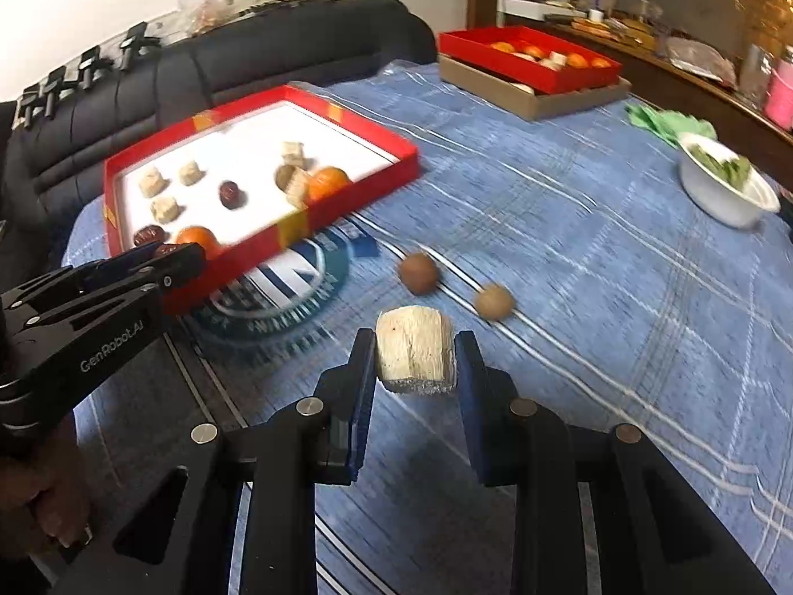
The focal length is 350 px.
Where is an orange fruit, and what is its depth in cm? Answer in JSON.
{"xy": [327, 180], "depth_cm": 25.0}
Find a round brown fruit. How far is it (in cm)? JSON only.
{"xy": [419, 275], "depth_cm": 20.2}
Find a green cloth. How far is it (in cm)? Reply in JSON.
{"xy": [664, 123], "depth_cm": 41.2}
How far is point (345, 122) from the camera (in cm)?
35.3
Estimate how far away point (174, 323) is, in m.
0.190
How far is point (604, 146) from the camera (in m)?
0.367
